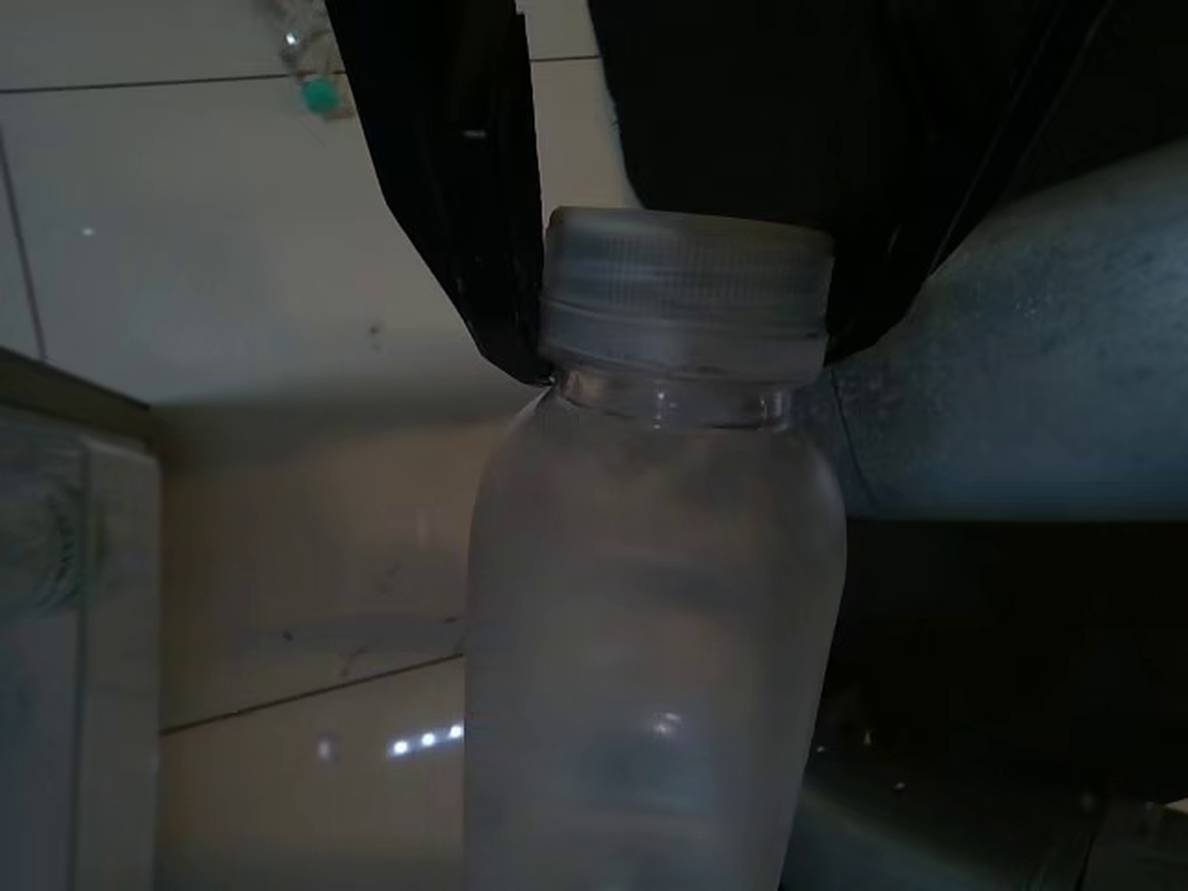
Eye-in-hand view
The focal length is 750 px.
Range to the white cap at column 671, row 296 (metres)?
About 0.083 metres.
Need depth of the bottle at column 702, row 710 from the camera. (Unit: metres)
About 0.106 metres.
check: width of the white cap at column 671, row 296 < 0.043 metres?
Yes.
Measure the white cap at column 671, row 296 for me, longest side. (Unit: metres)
About 0.033 metres.
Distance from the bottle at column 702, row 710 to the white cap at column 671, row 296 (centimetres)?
About 5.9 centimetres.
